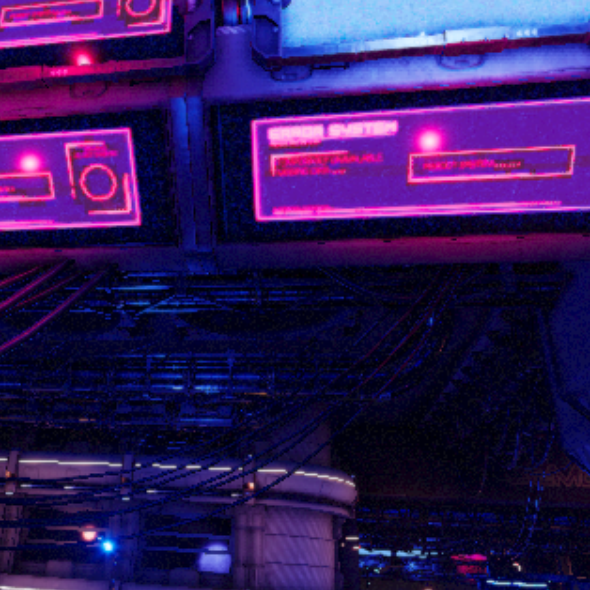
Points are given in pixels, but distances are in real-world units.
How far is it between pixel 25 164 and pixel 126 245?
53.3 inches

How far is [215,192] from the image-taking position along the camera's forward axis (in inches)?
232

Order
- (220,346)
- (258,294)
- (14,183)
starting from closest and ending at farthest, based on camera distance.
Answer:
(14,183) → (258,294) → (220,346)

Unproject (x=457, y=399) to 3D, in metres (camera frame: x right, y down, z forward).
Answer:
(6.36, 4.22, 25.97)

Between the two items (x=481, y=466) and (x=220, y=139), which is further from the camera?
(x=481, y=466)

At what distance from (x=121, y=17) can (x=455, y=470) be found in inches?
1174

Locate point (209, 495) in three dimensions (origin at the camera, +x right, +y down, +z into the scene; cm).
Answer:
(-345, 778, 2330)

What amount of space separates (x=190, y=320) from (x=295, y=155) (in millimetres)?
11251

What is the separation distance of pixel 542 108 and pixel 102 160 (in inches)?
162

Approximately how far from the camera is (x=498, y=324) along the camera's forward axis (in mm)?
18709

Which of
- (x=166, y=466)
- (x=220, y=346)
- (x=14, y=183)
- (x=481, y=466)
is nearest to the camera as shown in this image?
(x=14, y=183)

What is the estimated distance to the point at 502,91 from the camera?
18.6ft

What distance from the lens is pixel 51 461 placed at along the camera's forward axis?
77.1 feet

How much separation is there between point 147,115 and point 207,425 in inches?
679

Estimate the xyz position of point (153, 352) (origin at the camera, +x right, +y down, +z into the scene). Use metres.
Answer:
(-4.29, 1.69, 17.47)

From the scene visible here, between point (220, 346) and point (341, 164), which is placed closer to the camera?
point (341, 164)

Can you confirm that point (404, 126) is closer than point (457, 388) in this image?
Yes

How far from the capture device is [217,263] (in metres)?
6.40

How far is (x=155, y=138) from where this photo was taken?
580cm

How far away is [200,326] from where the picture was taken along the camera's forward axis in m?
16.8

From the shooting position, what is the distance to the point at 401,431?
32.9 m

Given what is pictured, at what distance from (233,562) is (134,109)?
21.2 meters

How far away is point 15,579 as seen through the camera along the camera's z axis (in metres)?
21.8
